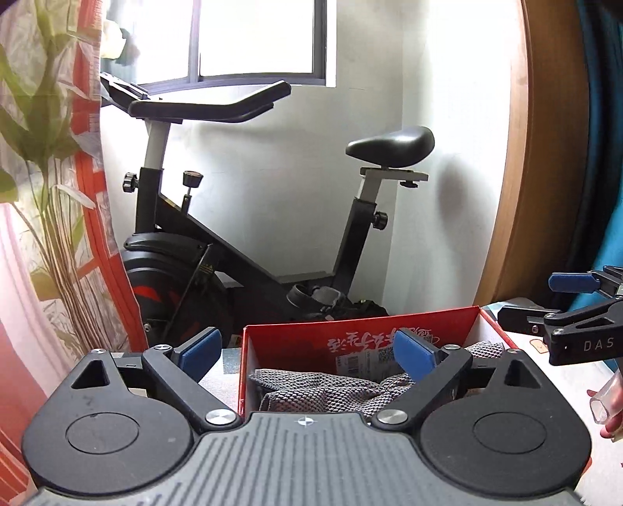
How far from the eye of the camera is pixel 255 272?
816 mm

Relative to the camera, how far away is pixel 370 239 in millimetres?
1175

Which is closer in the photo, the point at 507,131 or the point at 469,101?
the point at 507,131

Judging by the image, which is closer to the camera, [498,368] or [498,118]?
[498,368]

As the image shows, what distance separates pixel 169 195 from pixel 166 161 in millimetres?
126

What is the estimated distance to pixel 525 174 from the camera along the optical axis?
0.469 m

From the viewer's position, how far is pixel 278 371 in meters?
0.276

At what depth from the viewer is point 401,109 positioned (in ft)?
3.128

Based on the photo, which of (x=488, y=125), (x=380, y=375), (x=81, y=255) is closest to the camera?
(x=380, y=375)

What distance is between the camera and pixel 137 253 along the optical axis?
711 millimetres

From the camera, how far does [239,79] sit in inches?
36.56

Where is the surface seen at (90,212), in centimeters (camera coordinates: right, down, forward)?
(-43.5, -10.0, 46.0)

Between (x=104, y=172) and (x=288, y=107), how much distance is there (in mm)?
643

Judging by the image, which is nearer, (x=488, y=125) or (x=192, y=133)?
(x=488, y=125)

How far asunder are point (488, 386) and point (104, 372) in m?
0.114

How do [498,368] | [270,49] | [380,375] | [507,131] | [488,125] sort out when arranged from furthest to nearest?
1. [270,49]
2. [488,125]
3. [507,131]
4. [380,375]
5. [498,368]

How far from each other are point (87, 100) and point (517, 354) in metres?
0.687

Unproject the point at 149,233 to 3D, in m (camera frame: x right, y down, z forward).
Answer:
(-0.427, -0.079, 0.709)

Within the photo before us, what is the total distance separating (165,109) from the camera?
421mm

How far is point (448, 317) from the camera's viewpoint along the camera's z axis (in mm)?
336

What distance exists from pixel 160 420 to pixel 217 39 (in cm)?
125.8

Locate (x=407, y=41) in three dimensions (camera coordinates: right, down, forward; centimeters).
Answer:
(37.4, -81.8, 79.9)

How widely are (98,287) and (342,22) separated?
111.0cm
